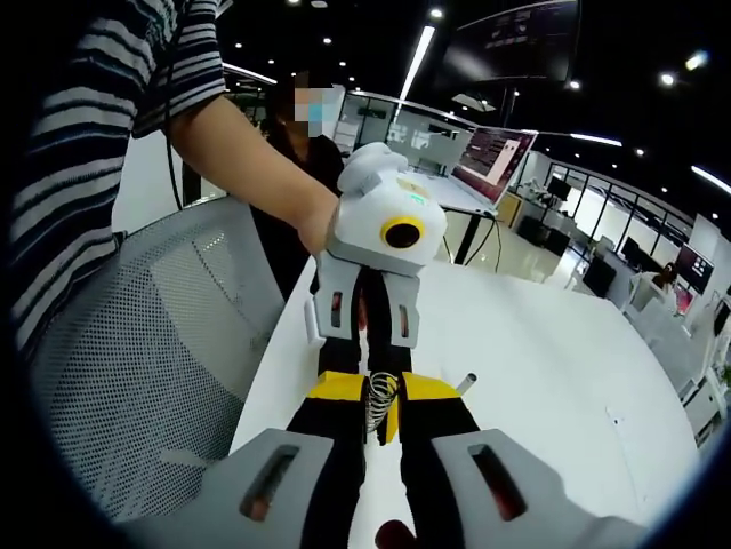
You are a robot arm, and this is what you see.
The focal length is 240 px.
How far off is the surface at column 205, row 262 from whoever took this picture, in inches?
~8.3 inches
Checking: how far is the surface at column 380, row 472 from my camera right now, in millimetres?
~167 millimetres
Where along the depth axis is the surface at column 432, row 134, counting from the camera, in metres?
~4.726 metres
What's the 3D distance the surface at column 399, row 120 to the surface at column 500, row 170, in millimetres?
~5207 millimetres
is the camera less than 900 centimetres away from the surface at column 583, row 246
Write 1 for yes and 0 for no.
1
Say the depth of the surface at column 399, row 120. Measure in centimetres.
~468.9 centimetres
